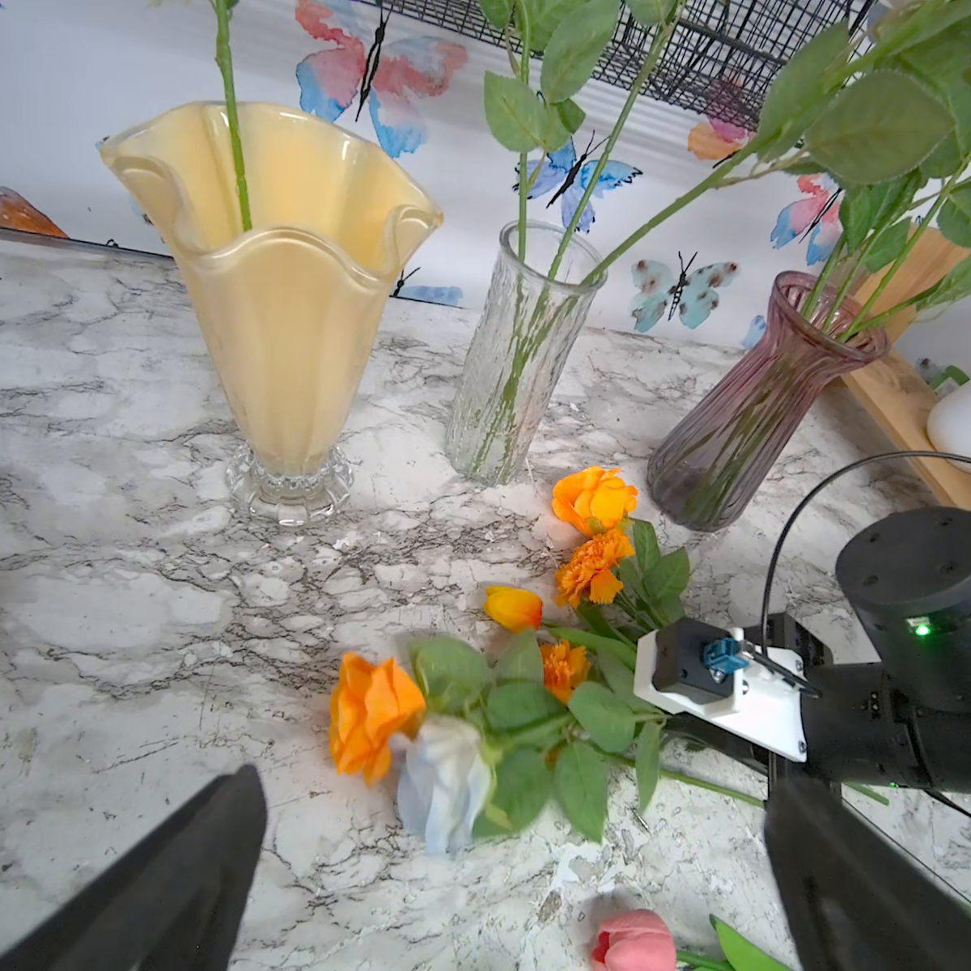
finger-to-orange tulip gap (centimeters) = 28.8
